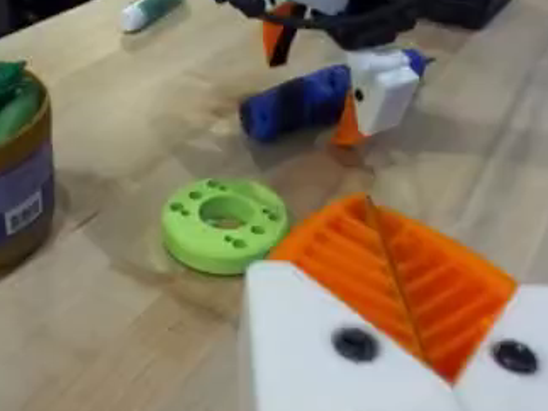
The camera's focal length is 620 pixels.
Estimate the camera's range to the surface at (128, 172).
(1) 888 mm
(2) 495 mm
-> (2) 495 mm
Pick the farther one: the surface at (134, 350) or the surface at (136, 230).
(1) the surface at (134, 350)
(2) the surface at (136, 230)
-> (2) the surface at (136, 230)
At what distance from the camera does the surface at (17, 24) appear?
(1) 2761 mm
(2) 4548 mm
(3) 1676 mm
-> (1) 2761 mm
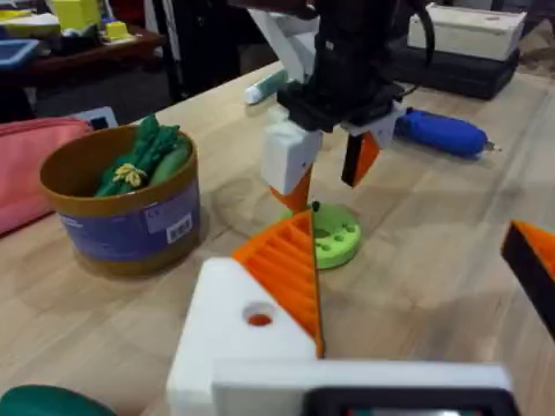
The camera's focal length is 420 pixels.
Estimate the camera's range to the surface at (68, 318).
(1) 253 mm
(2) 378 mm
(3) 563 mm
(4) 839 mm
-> (2) 378 mm
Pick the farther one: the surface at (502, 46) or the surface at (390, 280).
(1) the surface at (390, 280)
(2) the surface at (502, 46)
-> (2) the surface at (502, 46)
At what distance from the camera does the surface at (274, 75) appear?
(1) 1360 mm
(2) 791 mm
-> (2) 791 mm
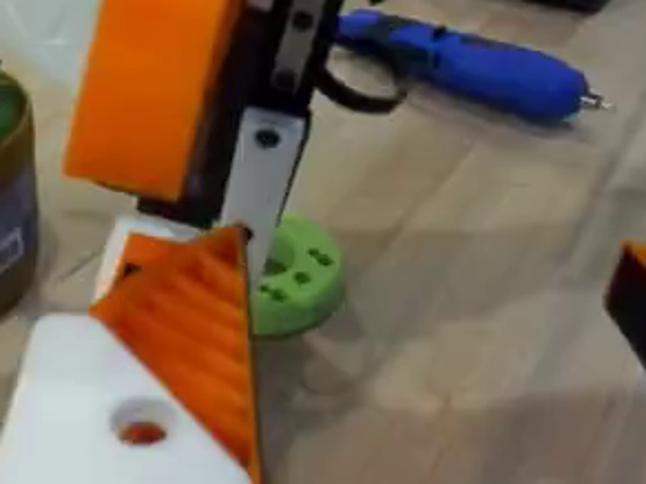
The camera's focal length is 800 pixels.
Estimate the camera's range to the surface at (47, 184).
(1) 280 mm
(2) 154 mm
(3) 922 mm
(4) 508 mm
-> (4) 508 mm
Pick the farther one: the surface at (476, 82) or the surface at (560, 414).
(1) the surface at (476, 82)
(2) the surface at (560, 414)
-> (1) the surface at (476, 82)
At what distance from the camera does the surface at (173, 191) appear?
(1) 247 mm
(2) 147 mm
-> (2) 147 mm
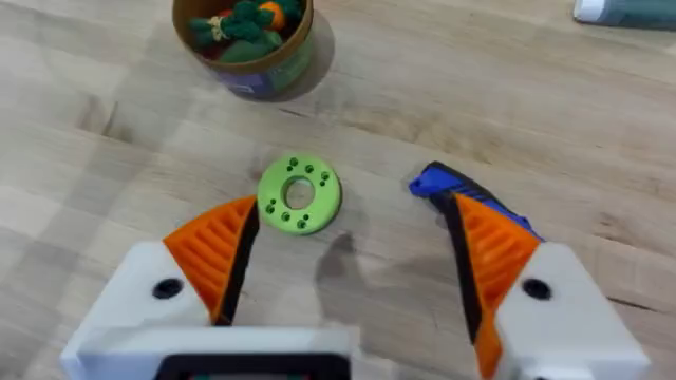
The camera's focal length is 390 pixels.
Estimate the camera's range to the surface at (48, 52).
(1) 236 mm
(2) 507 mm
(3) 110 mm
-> (2) 507 mm
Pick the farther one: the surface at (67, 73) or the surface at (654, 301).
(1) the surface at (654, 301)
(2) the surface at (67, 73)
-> (2) the surface at (67, 73)
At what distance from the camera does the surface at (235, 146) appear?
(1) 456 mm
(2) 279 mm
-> (1) 456 mm
